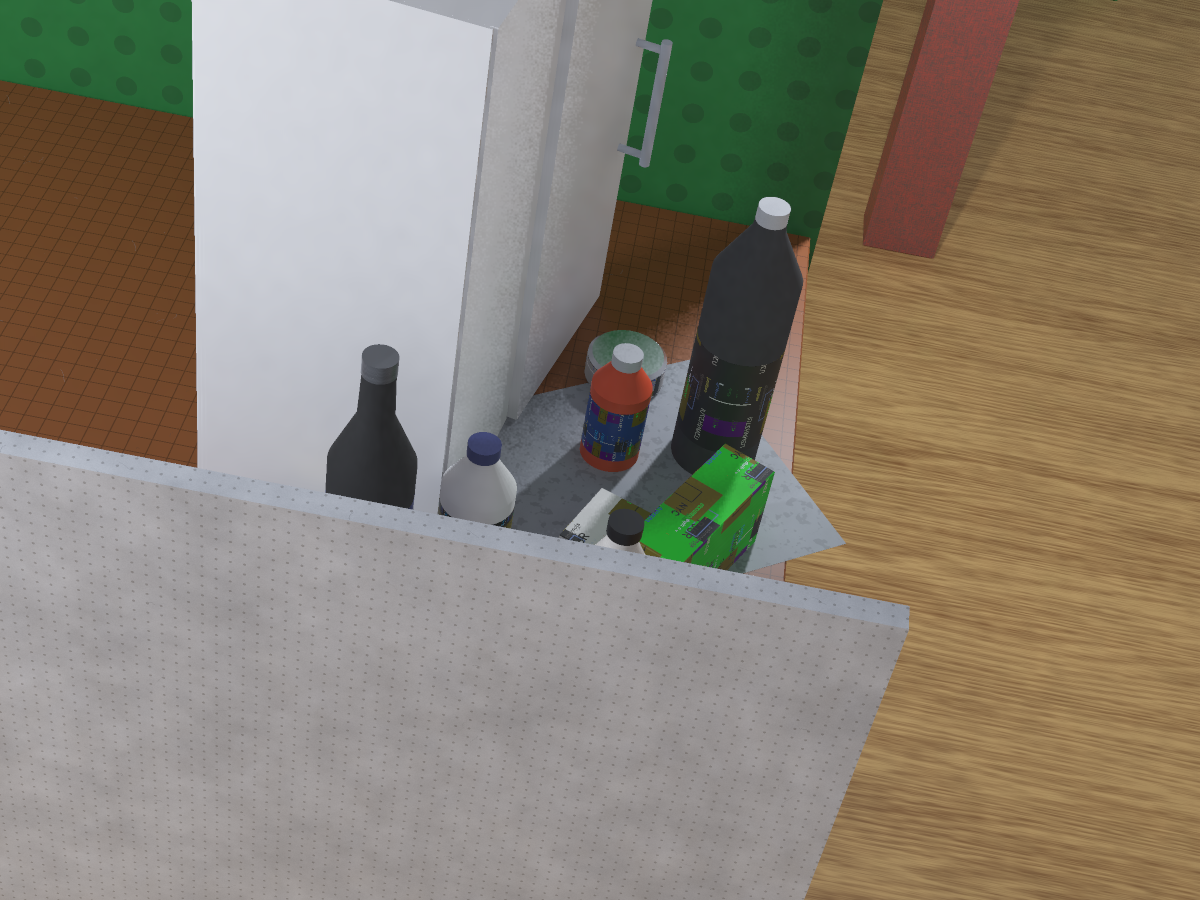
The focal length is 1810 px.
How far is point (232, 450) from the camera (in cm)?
170.1
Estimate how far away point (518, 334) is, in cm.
178.8
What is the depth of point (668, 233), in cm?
214.1
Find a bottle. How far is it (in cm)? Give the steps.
Pixel: (739, 341)
Edge pixels: (698, 327), (785, 347)
Span in the image = √((785 − 698)² + (347 − 327)²) = 89 px
Real span ≈ 8.5 cm
Depth = focal length × real span ÷ span in the image = 1810 × 8.5 ÷ 89 = 172.9 cm
